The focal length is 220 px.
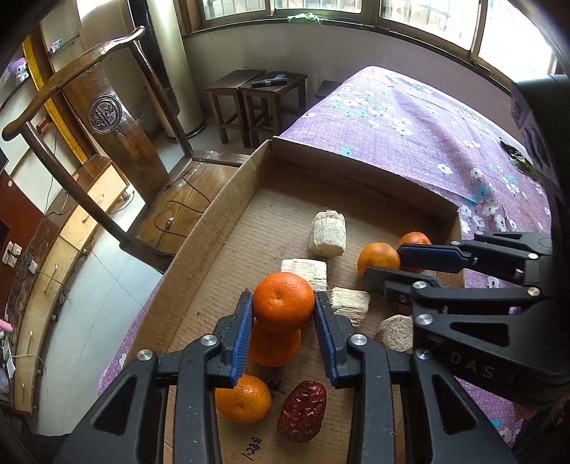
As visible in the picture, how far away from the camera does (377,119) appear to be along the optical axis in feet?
0.961

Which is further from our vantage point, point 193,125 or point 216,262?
point 193,125

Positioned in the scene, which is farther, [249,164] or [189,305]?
[249,164]

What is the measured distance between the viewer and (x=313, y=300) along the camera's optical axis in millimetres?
111

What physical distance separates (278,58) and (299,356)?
1542 millimetres

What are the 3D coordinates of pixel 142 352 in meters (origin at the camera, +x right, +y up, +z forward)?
(-0.055, -0.043, 0.064)

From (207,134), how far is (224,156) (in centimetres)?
113.4

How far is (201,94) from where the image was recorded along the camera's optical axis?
4.809 ft

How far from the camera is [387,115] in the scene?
304 mm

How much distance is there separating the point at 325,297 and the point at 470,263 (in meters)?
0.098

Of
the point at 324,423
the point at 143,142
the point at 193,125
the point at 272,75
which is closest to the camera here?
the point at 324,423

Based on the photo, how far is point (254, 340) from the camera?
0.384 ft

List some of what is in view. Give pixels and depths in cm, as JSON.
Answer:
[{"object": "wooden chair", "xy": [117, 150], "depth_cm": 39.8}, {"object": "cardboard box", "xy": [213, 228], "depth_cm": 16.6}, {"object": "date", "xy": [302, 409], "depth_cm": 10.0}]

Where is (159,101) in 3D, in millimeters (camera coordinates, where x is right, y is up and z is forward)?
(-366, 406, 467)

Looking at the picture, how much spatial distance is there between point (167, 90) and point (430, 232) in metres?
1.731

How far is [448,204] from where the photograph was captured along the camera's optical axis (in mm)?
162

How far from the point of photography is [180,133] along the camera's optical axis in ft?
1.940

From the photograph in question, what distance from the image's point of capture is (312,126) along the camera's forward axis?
10.54 inches
